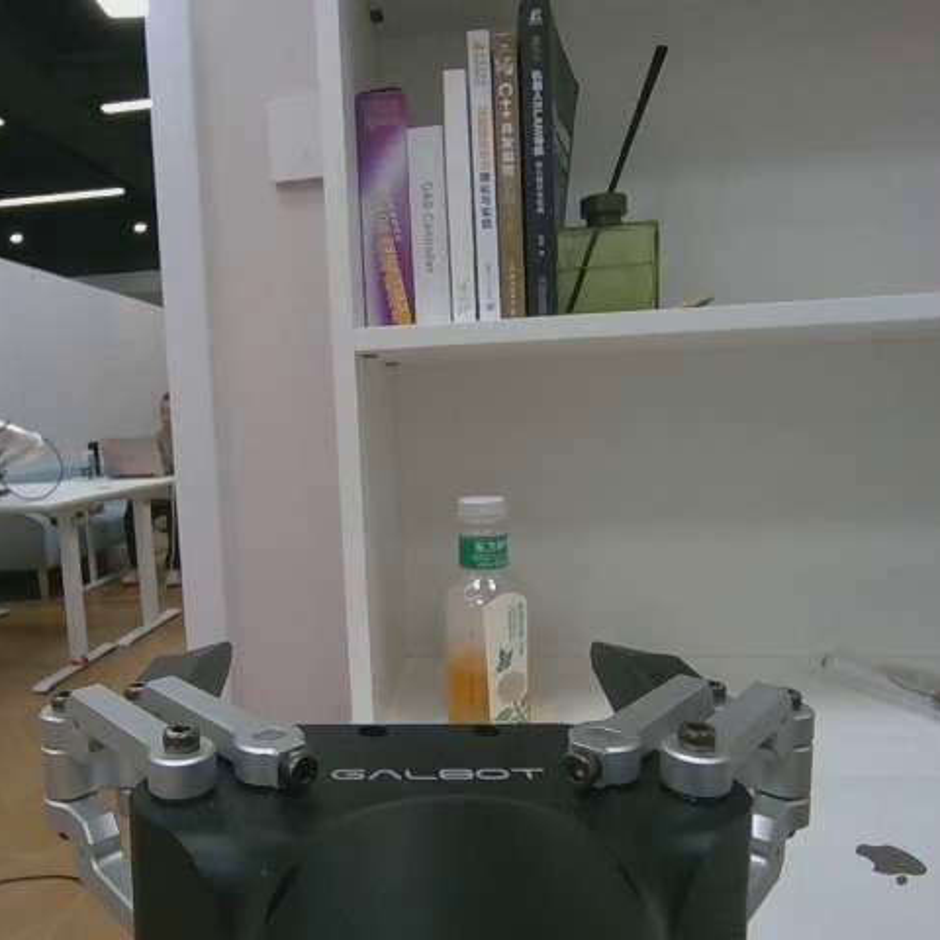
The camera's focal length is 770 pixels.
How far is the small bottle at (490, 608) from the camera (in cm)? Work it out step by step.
Real size: about 6.4 cm
Edge pixels: (447, 610), (526, 608)
Size in the image = sqrt((526 - 447)^2 + (610 - 608)^2) = 79 px
Distance = focal length * real size / size in the image = 770 * 6.4 / 79 = 62.4 cm
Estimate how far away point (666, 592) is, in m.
0.83
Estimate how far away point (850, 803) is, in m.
0.50
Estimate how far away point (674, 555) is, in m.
0.82
